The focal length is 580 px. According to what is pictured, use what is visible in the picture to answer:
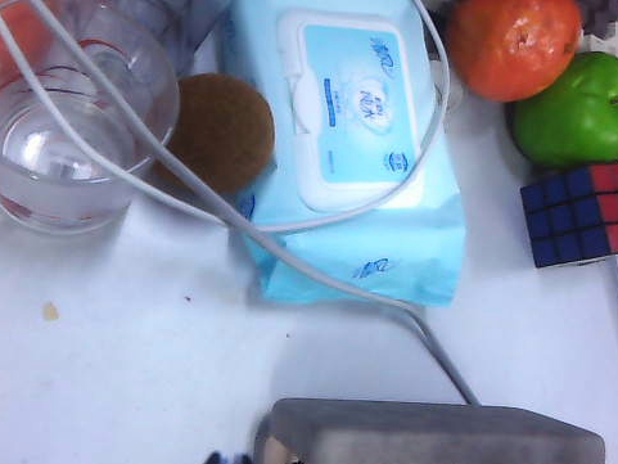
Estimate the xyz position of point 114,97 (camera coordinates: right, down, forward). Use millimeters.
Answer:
(-68, -48, 203)

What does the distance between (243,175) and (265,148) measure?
0.017m

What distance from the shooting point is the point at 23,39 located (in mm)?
219

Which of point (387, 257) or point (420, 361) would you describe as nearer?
point (387, 257)

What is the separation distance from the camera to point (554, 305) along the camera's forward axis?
0.408m

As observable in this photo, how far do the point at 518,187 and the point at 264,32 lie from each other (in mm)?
216

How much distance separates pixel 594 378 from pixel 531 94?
19.7 cm

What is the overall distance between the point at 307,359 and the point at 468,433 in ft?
0.319

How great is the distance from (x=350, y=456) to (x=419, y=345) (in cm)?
13.1

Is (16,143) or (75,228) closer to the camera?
(16,143)

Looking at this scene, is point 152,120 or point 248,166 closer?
point 152,120

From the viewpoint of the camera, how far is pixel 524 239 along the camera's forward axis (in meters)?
0.411

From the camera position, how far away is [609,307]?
16.81 inches

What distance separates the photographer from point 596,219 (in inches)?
14.41

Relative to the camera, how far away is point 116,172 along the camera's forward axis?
0.213 meters

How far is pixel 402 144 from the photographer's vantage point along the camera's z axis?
0.331m

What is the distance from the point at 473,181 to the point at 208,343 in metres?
0.214

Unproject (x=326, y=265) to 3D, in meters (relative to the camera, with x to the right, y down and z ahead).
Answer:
(0.009, 0.017, 0.302)

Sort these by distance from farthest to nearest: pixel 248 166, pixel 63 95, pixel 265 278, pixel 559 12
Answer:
pixel 559 12 > pixel 265 278 > pixel 248 166 > pixel 63 95

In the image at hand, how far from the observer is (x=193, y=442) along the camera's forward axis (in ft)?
0.960

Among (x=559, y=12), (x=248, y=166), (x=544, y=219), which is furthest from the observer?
(x=544, y=219)

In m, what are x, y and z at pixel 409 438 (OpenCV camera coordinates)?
(0.042, 0.087, 0.250)

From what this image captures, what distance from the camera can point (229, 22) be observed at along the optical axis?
323mm
